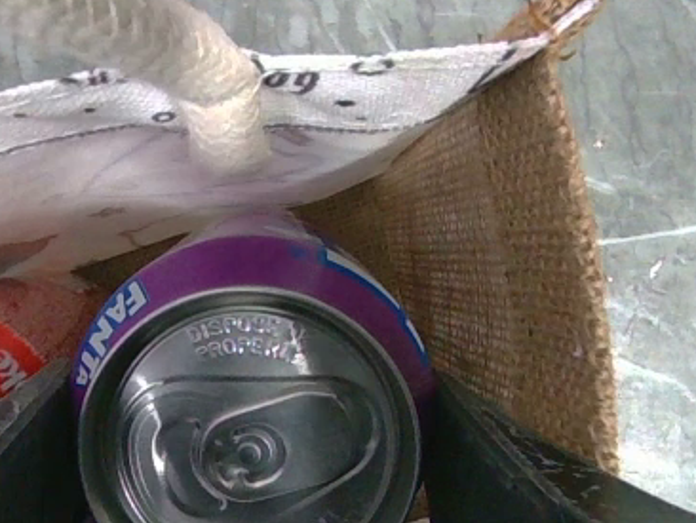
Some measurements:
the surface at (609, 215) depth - 25.7cm
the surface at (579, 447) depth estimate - 11.6cm
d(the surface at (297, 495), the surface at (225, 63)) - 6.6cm
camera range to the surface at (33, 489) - 10.5cm
